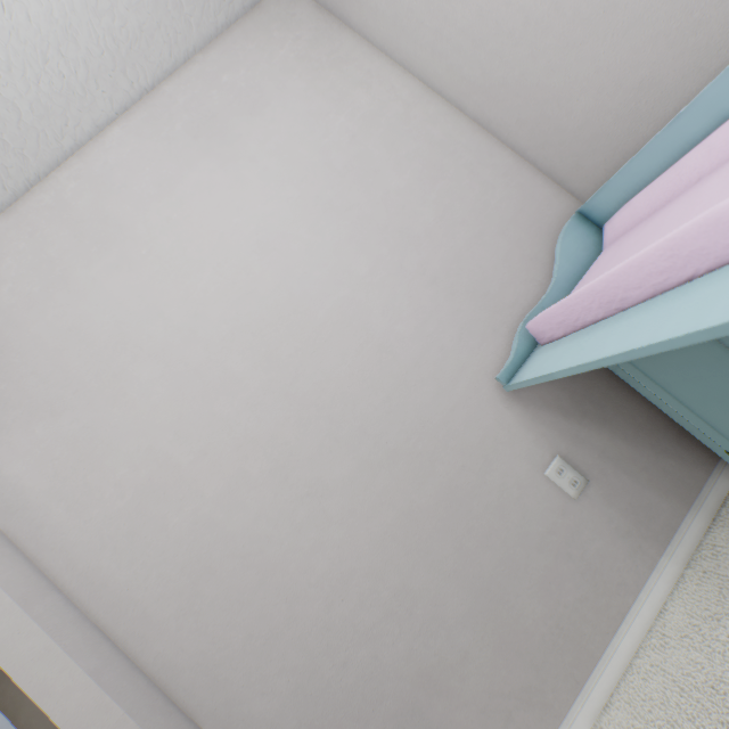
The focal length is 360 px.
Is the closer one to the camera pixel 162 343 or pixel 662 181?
pixel 662 181

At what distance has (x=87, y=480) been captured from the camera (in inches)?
44.1

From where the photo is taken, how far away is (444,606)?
1112 millimetres

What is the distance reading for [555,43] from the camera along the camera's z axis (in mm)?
1067

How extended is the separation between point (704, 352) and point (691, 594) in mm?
774

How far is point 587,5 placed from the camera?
3.14ft

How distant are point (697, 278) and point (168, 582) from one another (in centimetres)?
147

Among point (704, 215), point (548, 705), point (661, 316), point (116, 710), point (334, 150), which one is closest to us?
point (704, 215)

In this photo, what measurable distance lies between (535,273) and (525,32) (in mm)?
722

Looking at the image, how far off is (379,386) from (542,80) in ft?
3.65

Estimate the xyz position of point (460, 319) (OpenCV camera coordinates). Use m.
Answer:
(0.34, -0.16, 1.29)

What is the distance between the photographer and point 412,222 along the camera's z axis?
53.0 inches

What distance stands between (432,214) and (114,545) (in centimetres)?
151

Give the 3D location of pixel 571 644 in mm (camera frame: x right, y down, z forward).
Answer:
(631, 854, 1113)

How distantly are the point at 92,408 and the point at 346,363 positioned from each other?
82cm

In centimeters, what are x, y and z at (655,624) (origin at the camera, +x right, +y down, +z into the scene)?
(90, 80, 112)

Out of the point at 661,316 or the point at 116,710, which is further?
the point at 116,710

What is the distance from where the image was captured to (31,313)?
1.21 metres

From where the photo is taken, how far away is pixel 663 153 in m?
0.96

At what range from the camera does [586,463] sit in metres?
1.22

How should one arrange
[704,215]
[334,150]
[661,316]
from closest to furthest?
[704,215]
[661,316]
[334,150]

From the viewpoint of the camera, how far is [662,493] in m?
1.21

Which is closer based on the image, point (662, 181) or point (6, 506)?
point (662, 181)
